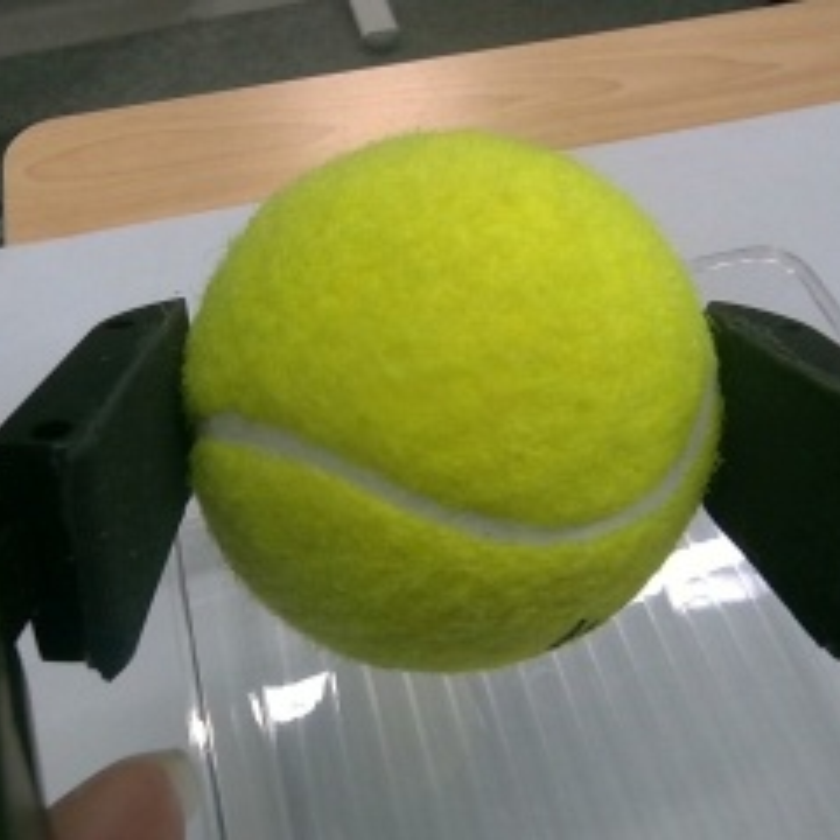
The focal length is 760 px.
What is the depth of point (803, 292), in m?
0.18
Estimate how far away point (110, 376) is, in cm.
8.5
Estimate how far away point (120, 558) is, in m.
0.08
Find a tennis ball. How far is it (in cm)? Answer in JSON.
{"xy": [449, 355], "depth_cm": 7.7}
